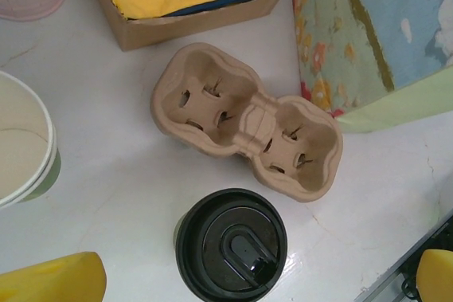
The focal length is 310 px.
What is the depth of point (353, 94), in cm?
33.1
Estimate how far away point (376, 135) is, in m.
0.47
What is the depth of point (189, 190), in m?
0.34
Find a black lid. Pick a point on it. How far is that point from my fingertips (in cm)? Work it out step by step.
Where the fingertips would meet: pixel (260, 267), depth ≈ 9.4 cm
Black lid: pixel (231, 246), depth ≈ 22.6 cm
Ahead = object depth - fingertip depth = 22.6 - 9.4 = 13.2 cm
Right of the fingertips ≈ -1.9 cm
Down from the fingertips ≈ 3.4 cm
Distance = sqrt(ahead^2 + right^2 + down^2) = sqrt(13.2^2 + (-1.9)^2 + 3.4^2) = 13.8 cm
